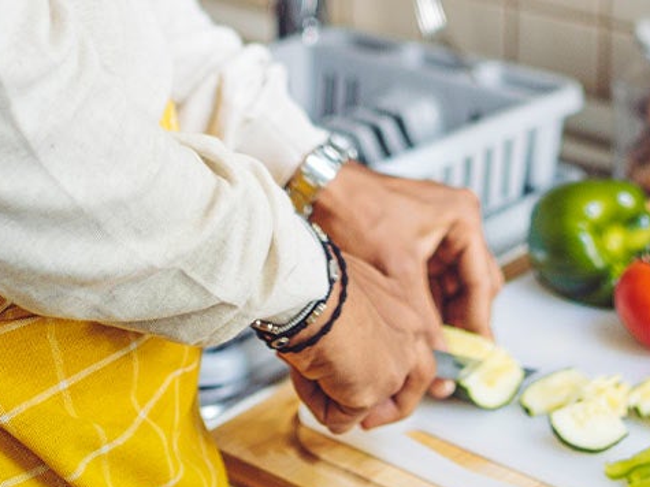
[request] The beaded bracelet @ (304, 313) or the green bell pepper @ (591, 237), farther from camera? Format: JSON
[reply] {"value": "green bell pepper"}
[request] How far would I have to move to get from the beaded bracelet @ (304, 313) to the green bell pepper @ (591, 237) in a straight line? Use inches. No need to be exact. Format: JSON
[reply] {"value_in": 14}
